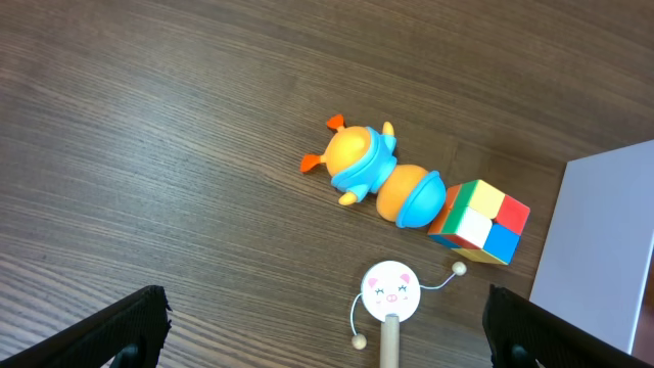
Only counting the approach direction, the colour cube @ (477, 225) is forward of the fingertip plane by 5.6in.
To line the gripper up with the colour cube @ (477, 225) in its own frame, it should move 4.5in right and 2.6in down.
